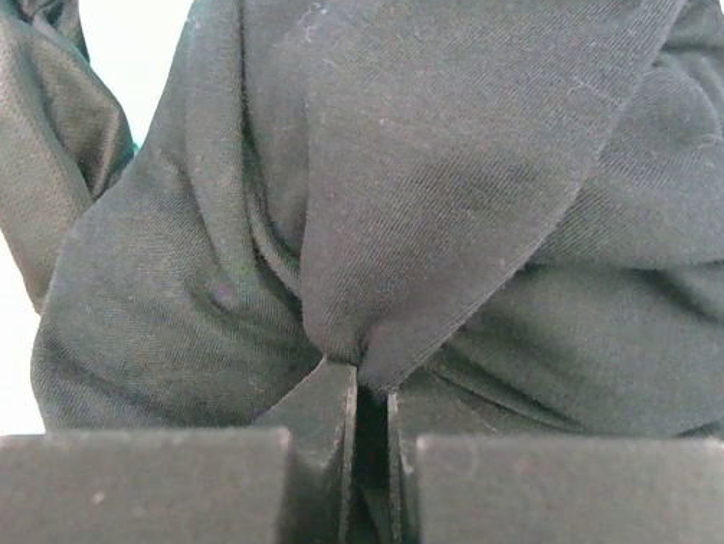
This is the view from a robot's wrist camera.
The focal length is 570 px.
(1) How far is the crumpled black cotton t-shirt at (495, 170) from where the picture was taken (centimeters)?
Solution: 9.3 centimeters
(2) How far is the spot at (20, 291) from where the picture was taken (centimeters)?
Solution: 22.7 centimeters
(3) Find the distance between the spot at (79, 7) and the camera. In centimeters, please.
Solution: 16.7 centimeters
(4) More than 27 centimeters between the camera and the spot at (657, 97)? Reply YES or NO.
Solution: NO
